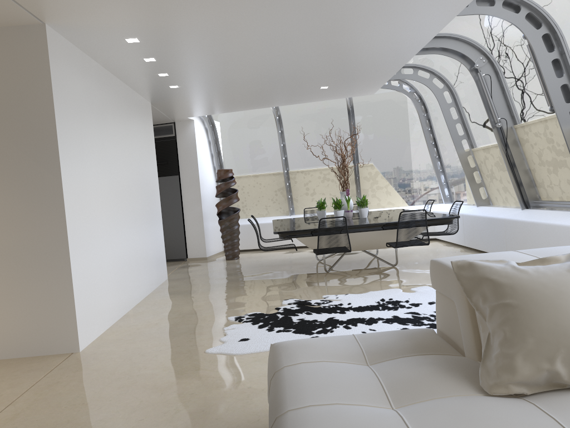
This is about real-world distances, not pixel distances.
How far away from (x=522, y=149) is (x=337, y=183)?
14.7ft

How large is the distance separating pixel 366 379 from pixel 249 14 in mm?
3560

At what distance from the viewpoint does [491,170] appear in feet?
26.6

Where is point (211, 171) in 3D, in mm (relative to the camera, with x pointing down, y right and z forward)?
(-939, -1627, 10886)

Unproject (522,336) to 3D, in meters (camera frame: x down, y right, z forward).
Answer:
(0.45, 0.86, 1.79)

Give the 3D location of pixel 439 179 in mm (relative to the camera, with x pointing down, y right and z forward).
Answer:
(-715, 3227, 10311)

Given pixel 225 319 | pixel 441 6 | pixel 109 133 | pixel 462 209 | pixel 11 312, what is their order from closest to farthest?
pixel 11 312 → pixel 441 6 → pixel 225 319 → pixel 109 133 → pixel 462 209

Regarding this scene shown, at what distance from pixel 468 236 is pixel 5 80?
7.12 m

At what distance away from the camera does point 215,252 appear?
10792 mm

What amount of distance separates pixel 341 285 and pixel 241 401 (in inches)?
138

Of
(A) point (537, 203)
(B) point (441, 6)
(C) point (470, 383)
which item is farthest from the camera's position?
(A) point (537, 203)

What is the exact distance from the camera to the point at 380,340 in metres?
2.49

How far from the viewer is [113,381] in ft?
11.8

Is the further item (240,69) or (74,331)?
(240,69)

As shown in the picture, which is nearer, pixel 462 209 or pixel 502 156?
pixel 502 156

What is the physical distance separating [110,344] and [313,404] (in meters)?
3.30

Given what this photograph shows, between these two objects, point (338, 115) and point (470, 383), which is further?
point (338, 115)

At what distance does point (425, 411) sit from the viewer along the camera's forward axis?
169 centimetres

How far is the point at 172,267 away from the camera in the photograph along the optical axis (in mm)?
9592

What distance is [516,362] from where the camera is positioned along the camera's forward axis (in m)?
1.77

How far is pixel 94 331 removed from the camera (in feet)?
15.8

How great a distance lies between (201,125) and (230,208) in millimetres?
1934

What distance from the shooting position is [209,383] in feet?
11.2
